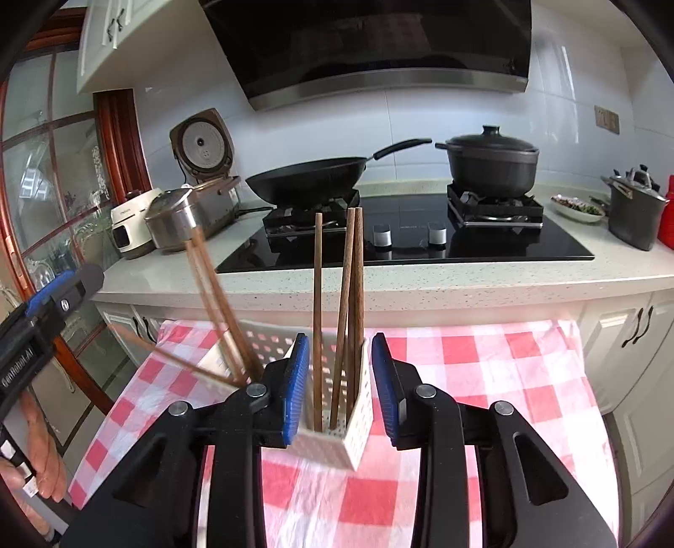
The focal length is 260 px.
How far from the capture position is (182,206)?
0.633 meters

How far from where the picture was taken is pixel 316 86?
0.627 metres

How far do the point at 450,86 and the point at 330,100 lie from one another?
0.409 metres

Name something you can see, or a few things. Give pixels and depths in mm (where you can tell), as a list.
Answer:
- white perforated utensil holder [358, 417]: 216 mm
- grey pot [632, 210]
- black hob [421, 244]: 465 mm
- red-and-white checked cloth [484, 371]: 313 mm
- lidded black pot [493, 162]: 419 mm

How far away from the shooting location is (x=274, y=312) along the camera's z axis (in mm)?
451

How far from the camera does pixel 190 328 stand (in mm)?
511

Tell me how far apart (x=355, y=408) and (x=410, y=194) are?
28.88 inches

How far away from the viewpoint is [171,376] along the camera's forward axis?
388mm

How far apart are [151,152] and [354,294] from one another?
4.395 feet

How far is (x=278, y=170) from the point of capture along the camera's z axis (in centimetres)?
70.5

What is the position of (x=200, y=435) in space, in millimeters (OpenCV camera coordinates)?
(-43, 49, 62)

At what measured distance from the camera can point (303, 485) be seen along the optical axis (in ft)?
0.728

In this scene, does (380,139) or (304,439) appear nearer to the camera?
(304,439)

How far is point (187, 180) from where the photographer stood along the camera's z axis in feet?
3.122

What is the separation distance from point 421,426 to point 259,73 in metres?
0.878

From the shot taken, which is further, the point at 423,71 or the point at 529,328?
the point at 423,71

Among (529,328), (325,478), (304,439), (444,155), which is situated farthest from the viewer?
(444,155)

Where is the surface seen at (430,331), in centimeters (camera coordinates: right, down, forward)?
(15.0, 8.6, 40.3)
